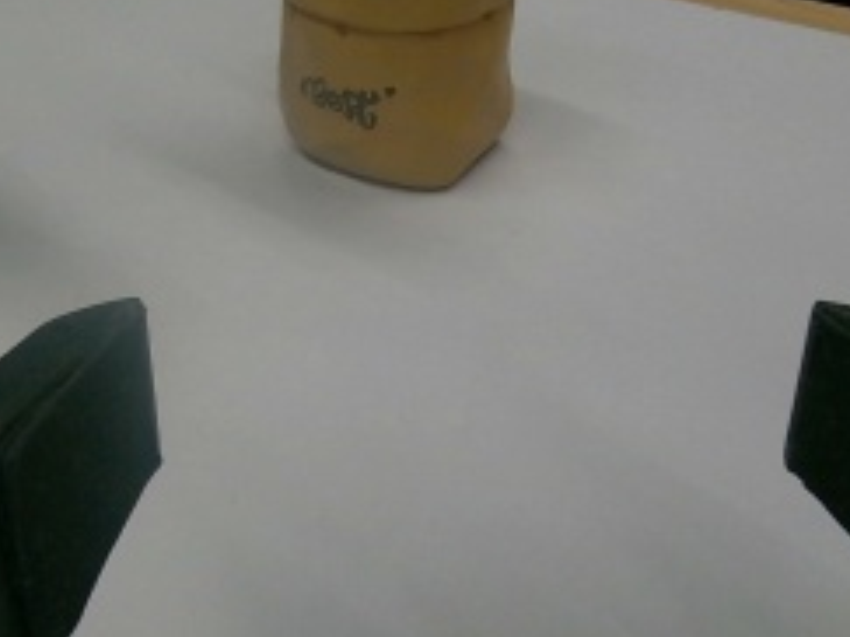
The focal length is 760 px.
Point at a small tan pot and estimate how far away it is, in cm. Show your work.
Pixel: (397, 89)
Edge pixels: (281, 43), (508, 43)
Size in the image = 508 − 281 = 227 px
True size ≈ 7.6 cm
Depth = focal length × true size / size in the image = 760 × 7.6 / 227 = 25.4 cm
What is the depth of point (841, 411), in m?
0.088
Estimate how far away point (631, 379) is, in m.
0.199
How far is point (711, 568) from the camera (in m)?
0.158
